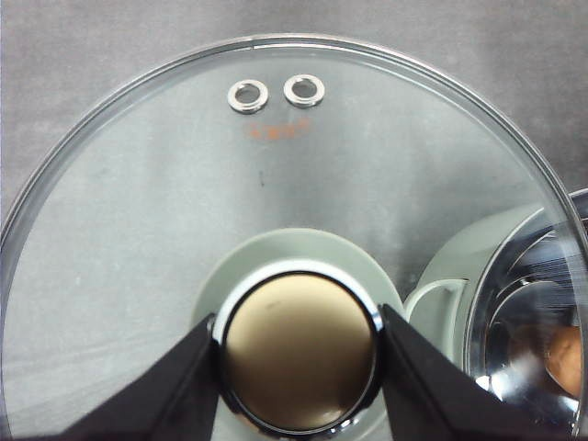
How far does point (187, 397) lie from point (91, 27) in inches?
18.44

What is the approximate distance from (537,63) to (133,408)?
1.660 feet

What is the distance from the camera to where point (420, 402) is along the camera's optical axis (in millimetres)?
89

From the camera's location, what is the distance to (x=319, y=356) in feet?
0.346

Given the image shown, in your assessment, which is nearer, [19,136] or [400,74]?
[400,74]

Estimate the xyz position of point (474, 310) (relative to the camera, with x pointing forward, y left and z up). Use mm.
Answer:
(281, -113, -61)

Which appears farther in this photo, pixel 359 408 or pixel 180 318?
pixel 180 318

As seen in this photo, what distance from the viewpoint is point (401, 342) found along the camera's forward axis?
0.334ft

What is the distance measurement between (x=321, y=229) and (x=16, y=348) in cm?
31.2

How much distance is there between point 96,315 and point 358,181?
0.954 feet

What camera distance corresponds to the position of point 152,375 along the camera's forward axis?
87mm

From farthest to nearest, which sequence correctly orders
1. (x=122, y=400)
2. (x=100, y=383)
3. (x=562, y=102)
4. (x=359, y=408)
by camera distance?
(x=562, y=102)
(x=100, y=383)
(x=359, y=408)
(x=122, y=400)

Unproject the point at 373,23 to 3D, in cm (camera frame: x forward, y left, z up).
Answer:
(45.5, -7.3, 21.3)

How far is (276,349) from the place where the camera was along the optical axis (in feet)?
0.347

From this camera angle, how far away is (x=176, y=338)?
406 millimetres

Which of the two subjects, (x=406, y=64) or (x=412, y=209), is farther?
(x=412, y=209)

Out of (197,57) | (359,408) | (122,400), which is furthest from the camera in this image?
(197,57)

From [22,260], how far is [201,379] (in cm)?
39.2

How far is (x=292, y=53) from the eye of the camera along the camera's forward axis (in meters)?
0.179

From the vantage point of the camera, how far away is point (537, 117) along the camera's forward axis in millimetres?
433

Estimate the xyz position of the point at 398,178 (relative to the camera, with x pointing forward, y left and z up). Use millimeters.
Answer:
(433, -96, 43)

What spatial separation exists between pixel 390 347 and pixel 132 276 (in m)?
0.364

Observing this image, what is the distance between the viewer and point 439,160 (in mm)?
420
